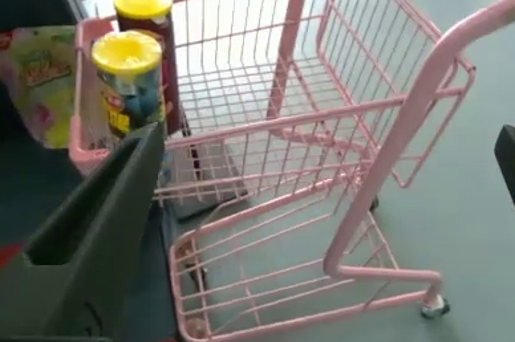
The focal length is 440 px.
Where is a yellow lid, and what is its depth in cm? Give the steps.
Position in the image: (126, 52)
Opposite edges: (92, 54), (161, 54)
Size in pixels = 161 − 92 = 69 px
Real size ≈ 6.5 cm
Depth = focal length × real size ÷ size in pixels = 440 × 6.5 ÷ 69 = 41.4 cm
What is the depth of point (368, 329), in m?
1.11
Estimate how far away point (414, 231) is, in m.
1.28
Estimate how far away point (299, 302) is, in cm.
111.4
